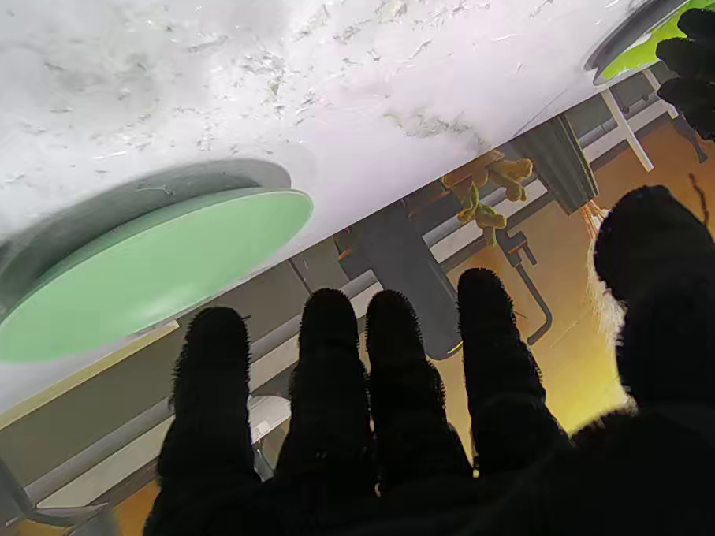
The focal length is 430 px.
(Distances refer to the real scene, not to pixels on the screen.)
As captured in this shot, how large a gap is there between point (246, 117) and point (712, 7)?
518 mm

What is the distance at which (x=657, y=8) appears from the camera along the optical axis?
0.37 metres

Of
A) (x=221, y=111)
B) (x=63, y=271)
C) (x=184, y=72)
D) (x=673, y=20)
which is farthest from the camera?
(x=673, y=20)

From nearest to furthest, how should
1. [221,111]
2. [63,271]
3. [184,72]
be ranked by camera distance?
1. [184,72]
2. [221,111]
3. [63,271]

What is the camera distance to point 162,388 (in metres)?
0.47

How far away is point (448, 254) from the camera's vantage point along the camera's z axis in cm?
59.8

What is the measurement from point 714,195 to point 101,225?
1.05 meters

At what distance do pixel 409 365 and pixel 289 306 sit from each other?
0.40 m

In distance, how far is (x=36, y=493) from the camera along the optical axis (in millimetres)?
424

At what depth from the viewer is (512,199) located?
64.6 centimetres

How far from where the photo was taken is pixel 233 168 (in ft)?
0.76

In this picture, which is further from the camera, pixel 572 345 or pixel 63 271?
pixel 572 345

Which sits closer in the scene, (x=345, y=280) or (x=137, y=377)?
(x=137, y=377)

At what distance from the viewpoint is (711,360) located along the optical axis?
5.3 centimetres

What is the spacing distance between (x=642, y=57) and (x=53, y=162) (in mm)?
553

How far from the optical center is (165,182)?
0.686ft

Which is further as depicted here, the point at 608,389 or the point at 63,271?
the point at 608,389

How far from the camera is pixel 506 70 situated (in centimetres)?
32.2

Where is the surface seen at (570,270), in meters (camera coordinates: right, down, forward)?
(0.343, 0.005, 0.659)

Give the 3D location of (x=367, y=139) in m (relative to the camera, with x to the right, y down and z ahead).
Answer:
(0.008, -0.090, 0.302)

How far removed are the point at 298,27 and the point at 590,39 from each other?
33.6 centimetres

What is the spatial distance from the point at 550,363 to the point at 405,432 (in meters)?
0.59

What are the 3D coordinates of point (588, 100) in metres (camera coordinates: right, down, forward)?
(0.418, -0.303, 0.731)
